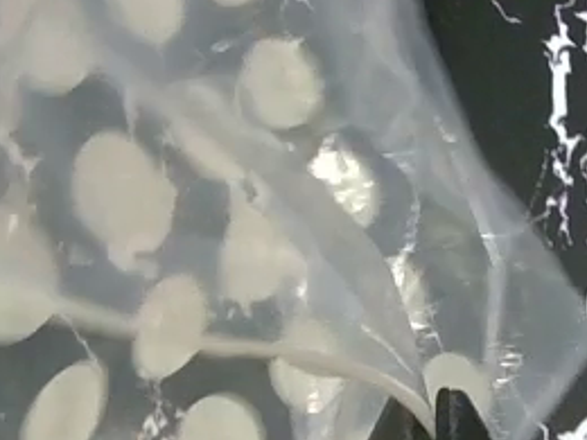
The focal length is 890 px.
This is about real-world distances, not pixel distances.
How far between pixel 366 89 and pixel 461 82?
37mm

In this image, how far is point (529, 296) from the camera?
329 mm

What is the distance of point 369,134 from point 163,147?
6.9cm

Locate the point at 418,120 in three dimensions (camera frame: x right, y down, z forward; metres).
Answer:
(0.045, -0.035, 0.315)

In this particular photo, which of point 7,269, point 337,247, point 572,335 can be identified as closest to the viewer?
point 7,269

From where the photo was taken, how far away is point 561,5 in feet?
1.073

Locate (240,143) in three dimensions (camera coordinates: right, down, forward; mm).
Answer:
(-16, -25, 302)

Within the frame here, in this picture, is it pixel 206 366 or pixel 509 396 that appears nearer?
pixel 206 366

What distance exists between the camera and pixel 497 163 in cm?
32.4

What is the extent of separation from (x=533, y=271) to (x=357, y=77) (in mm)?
99

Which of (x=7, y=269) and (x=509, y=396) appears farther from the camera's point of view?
(x=509, y=396)

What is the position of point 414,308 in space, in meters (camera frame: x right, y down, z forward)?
(0.044, 0.032, 0.316)

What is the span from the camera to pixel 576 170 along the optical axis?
33.2 cm

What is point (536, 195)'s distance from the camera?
32.8 cm

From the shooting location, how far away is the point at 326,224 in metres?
0.309

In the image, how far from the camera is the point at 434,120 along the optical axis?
0.317 m

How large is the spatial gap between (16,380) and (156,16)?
0.400 ft

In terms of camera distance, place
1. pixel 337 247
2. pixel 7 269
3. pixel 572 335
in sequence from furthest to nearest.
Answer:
pixel 572 335 → pixel 337 247 → pixel 7 269

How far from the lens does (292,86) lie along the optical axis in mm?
304

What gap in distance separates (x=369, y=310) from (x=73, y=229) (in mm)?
101

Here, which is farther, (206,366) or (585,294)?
(585,294)

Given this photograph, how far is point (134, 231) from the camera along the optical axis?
295 millimetres

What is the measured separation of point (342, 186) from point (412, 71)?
4.8 cm
